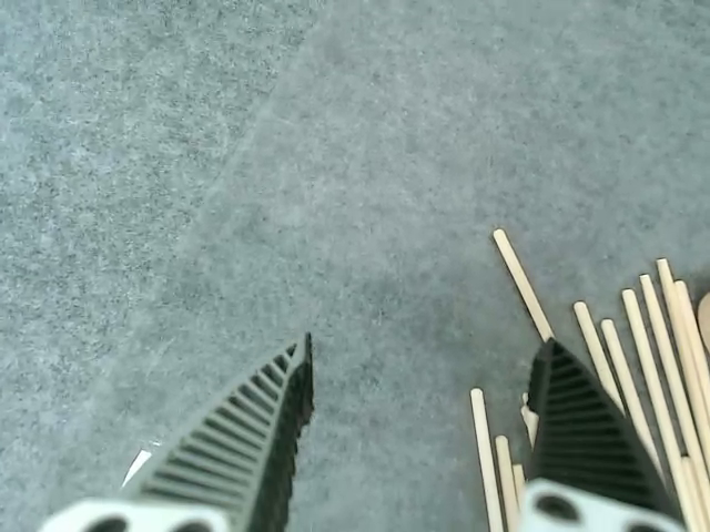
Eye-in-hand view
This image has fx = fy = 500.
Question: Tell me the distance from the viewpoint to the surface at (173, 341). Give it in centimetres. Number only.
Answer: 23.6

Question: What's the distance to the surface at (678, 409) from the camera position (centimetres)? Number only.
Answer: 24.7

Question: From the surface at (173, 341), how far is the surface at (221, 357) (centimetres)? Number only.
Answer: 2.3

